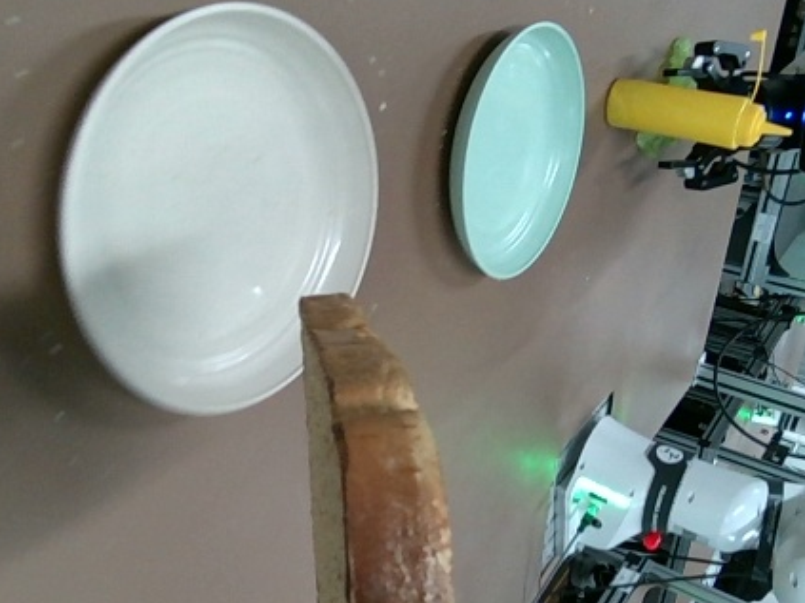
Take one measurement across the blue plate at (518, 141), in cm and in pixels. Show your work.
Physical span ≈ 19.7 cm
Opposite edges: (489, 275), (543, 22)
Span in pixels = √((543 − 489)² + (275 − 22)²) = 259 px
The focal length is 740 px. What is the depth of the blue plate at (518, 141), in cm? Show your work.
Distance = focal length × physical span / span in pixels = 740 × 19.7 / 259 = 56.3 cm
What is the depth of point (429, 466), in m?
0.130
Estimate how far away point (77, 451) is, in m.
0.357
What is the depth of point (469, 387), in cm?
70.7
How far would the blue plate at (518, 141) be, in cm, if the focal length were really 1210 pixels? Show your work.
Distance = focal length × physical span / span in pixels = 1210 × 19.7 / 259 = 92.0 cm
